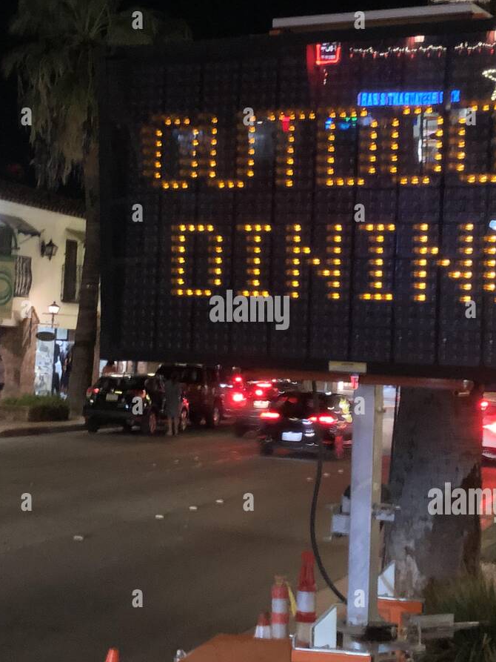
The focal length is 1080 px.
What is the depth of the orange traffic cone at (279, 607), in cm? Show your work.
Edges: (280, 576), (280, 639)
Real size ≈ 34.7 cm
Apparent size = 639 − 576 = 63 px
Distance from the camera = focal length × real size ÷ apparent size = 1080 × 34.7 ÷ 63 = 594.9 cm
